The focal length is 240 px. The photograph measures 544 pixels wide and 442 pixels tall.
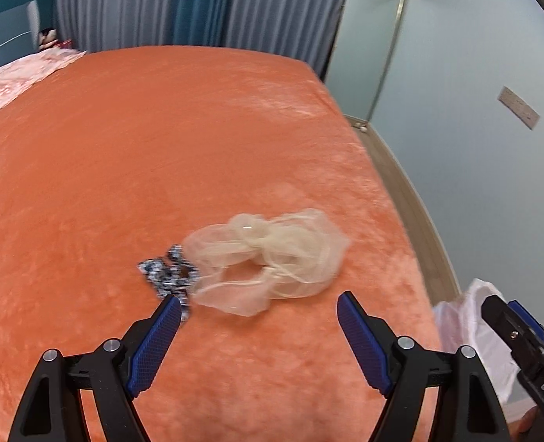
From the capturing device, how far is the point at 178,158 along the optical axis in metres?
0.38

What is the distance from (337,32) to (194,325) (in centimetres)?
198.6

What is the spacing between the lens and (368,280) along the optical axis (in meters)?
0.30

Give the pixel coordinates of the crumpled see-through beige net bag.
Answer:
(268, 259)

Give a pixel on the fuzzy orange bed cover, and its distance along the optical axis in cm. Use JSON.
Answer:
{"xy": [140, 152], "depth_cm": 36.8}

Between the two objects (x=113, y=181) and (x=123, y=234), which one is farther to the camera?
(x=113, y=181)

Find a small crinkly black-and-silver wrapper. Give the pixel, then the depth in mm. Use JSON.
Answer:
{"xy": [169, 275], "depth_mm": 224}

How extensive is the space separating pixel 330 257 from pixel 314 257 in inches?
0.76

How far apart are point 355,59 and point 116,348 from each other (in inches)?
82.85

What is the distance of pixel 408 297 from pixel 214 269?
10.65 inches

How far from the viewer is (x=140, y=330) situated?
7.4 centimetres

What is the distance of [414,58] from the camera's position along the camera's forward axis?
120.1cm

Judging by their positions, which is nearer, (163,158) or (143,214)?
(143,214)

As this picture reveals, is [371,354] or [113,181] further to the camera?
[113,181]

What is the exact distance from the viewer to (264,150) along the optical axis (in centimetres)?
43.6

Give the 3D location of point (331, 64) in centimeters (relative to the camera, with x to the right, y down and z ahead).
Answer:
(48.3, -122.1, 155.3)

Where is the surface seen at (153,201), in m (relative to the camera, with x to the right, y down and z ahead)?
(-0.165, -0.028, 0.306)

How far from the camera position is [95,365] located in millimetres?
51

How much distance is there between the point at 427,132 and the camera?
119.9cm

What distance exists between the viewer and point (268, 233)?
0.25m
